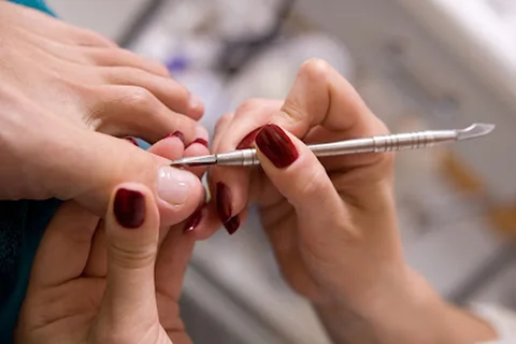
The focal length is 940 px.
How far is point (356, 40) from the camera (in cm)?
49.8
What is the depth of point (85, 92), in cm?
36.2
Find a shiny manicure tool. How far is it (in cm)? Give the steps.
Location: (348, 145)
Edge pixels: (171, 165), (493, 129)
Size in pixels = sqrt((493 - 171)^2 + (165 - 129)^2) = 324 px
Physical size ≈ 12.7 cm
Distance from the camera = focal length * physical size / size in pixels = 940 * 12.7 / 324 = 36.8 cm
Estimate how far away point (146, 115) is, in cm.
37.4
